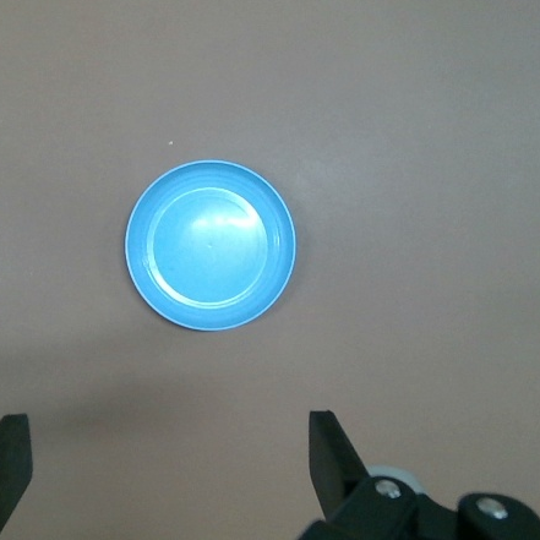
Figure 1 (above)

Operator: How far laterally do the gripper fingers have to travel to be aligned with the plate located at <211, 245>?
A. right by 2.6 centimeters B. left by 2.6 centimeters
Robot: A. right by 2.6 centimeters
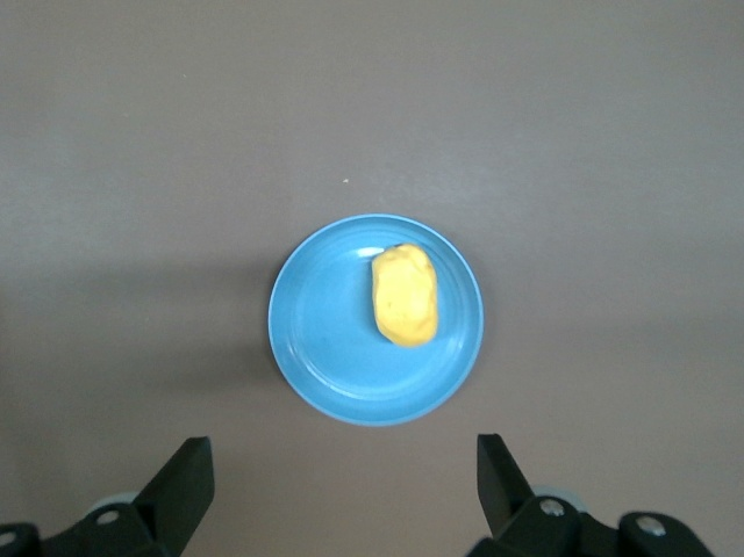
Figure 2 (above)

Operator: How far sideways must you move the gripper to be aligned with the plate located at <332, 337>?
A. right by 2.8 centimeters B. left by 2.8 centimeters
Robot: B. left by 2.8 centimeters
